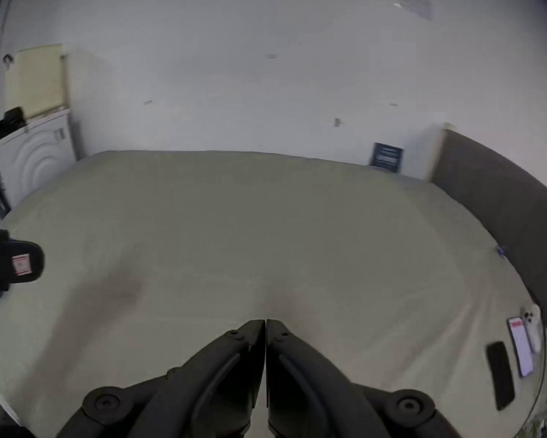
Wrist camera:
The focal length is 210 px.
Prompt: Tell me how far into the scene the spot at [385, 280] sits, measured from the camera. I need it in millimeters. A rough figure will do. Tell me briefly.
Response: Roughly 351 millimetres from the viewpoint.

Prompt: Tell me how far into the scene the spot at [301, 126] sits, measured from the camera. I need it in millimeters. A rough figure will do. Tell me briefly.
Response: Roughly 936 millimetres from the viewpoint.

Prompt: Tell me how far into the scene the spot at [197, 137] sits, measured from the camera. I need it in millimeters. A rough figure will do. Tell me briefly.
Response: Roughly 975 millimetres from the viewpoint.

Prompt: Tell me how far into the scene the spot at [315, 301] sits, measured from the camera. I need it in millimeters. A rough figure will do. Tell me briefly.
Response: Roughly 308 millimetres from the viewpoint.

